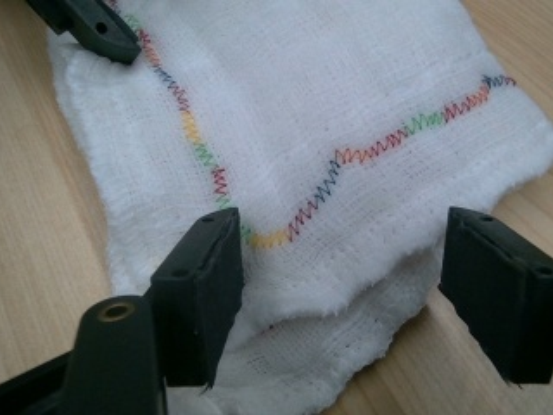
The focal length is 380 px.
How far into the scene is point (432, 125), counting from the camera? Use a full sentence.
The camera is separated from point (432, 125) by 9.9 cm.
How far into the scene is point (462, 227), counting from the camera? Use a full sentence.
The camera is separated from point (462, 227) by 7.8 cm.
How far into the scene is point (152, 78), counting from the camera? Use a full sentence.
The camera is separated from point (152, 78) by 12.8 cm.
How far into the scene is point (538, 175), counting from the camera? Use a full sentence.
The camera is separated from point (538, 175) by 9.9 cm.
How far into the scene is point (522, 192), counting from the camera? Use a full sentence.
The camera is separated from point (522, 192) by 12.6 cm.
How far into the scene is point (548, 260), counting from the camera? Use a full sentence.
The camera is separated from point (548, 260) by 6.2 cm.
